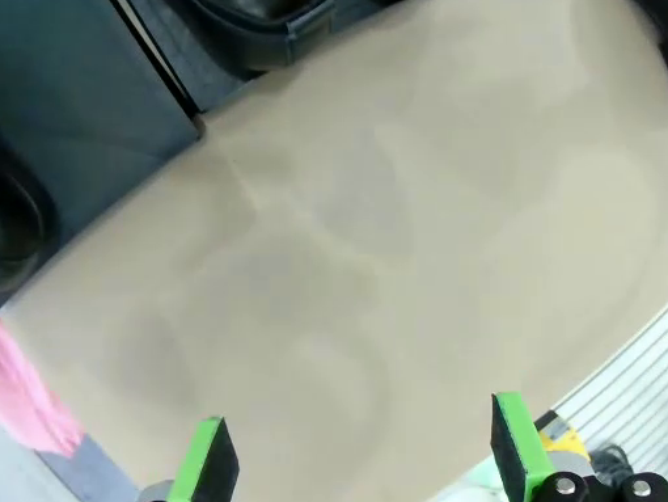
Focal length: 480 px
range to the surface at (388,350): 0.38 m
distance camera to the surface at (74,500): 1.29 m
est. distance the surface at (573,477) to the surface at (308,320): 0.29 m
